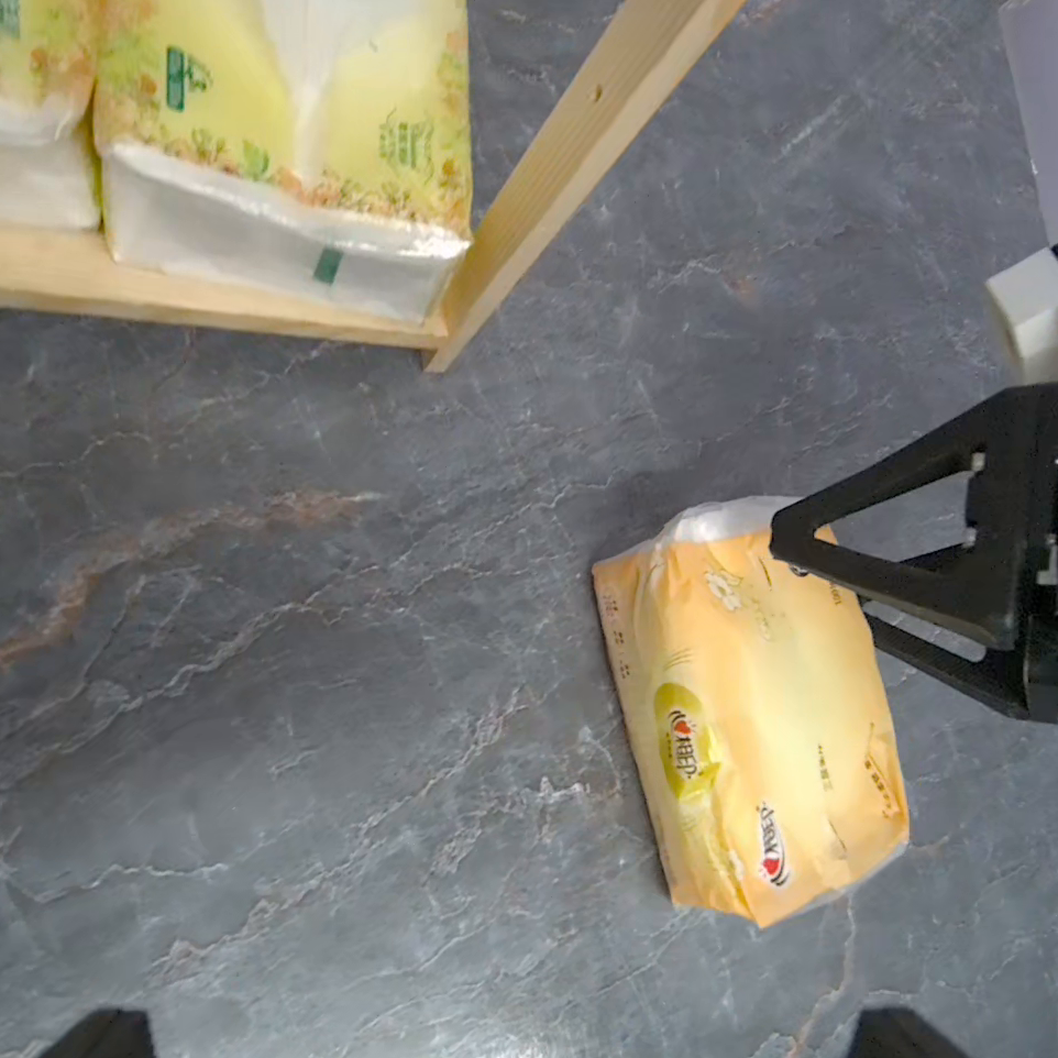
[request] The orange-yellow tissue pack less wide than 0.05 meters? Answer yes or no.
[reply] no
[request] How far does the orange-yellow tissue pack lie from the point of view of this shot? Answer in a sentence.
[reply] The range from the camera to the orange-yellow tissue pack is 0.258 meters.
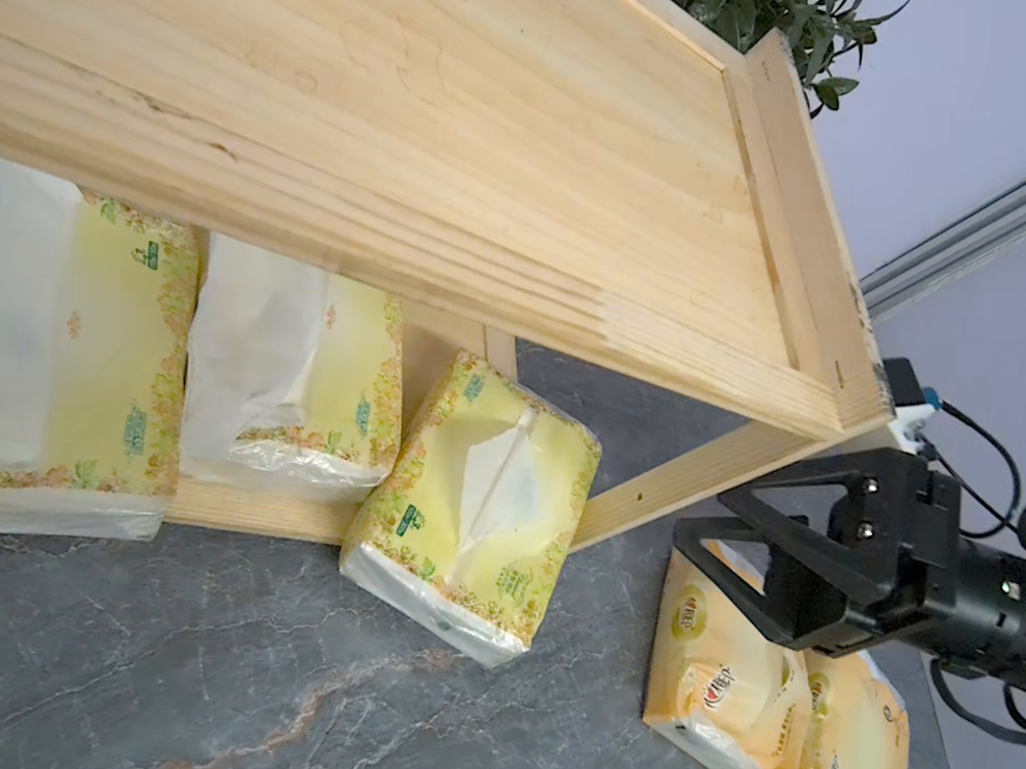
[request] The lemon-yellow tissue pack at <461, 534> less wide than 0.06 meters? Answer yes or no.
[reply] no
[request] How far does the lemon-yellow tissue pack at <461, 534> lie from the point of view of this shot? Answer in a sentence.
[reply] The range from the camera to the lemon-yellow tissue pack at <461, 534> is 0.335 meters.
